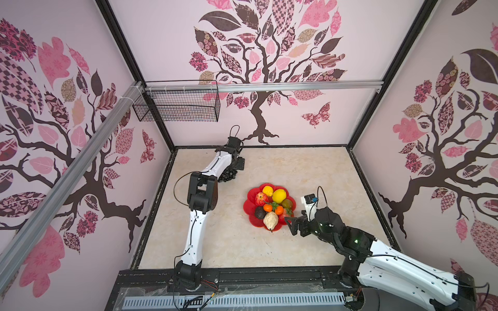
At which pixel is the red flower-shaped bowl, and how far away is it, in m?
(249, 206), 0.937 m
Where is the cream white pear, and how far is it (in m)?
(270, 219), 0.849 m
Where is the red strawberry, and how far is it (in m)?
(287, 212), 0.874 m
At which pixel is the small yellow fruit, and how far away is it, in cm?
(267, 189), 96.1 cm
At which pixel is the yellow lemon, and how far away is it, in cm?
(279, 195), 93.2 cm
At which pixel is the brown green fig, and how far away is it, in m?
(286, 203), 0.908 m
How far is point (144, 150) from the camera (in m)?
0.97
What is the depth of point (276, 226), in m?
0.86
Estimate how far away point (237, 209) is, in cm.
95.9
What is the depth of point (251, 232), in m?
0.88
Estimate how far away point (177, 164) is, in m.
1.15
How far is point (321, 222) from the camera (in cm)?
56.6
